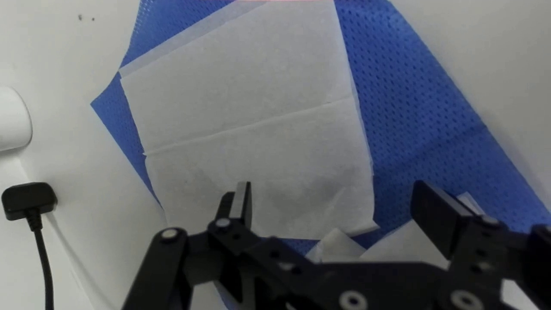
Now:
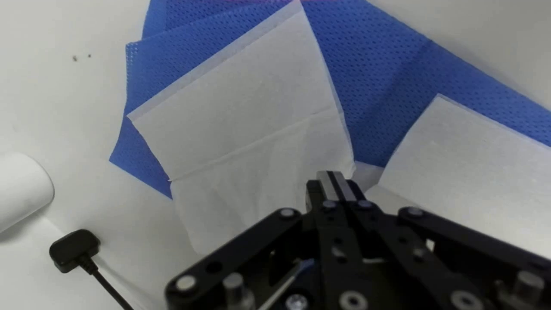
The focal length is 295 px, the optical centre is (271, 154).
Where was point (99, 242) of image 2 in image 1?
[56, 200]
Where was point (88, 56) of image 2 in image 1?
[92, 19]
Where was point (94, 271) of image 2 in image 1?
[37, 229]
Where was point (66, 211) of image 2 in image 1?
[37, 160]
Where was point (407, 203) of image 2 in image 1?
hidden
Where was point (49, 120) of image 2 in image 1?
[44, 68]
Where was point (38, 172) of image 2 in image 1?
[21, 114]
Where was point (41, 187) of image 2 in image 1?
[18, 129]
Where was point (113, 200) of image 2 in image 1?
[79, 167]
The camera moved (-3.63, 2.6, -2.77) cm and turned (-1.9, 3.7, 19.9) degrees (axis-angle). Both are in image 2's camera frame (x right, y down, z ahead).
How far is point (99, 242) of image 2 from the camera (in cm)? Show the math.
Same point in image 1: (56, 200)
Lens distortion: small
Corrected for the turn = (56, 200) rotated by (1.9, -3.7, -19.9) degrees = (56, 269)
Disparity in x = 56 - 99 = -43 px
Pixels from centre = 56 - 271 = -215 px
Depth = (focal length * move right - pixels from centre * move ahead) / disparity = (295 * (-3.63) - (-215) * (-2.77)) / (-43) = (-1070.85 - 595.55) / (-43) = -1666.4 / (-43) = 38.8 cm
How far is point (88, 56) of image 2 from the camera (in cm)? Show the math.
Same point in image 1: (92, 19)
Lens distortion: small
Corrected for the turn = (92, 19) rotated by (1.9, -3.7, -19.9) degrees = (23, 77)
Disparity in x = 23 - 88 = -65 px
Pixels from centre = 23 - 271 = -248 px
Depth = (focal length * move right - pixels from centre * move ahead) / disparity = (295 * (-3.63) - (-248) * (-2.77)) / (-65) = (-1070.85 - 686.96) / (-65) = -1757.81 / (-65) = 27.0 cm
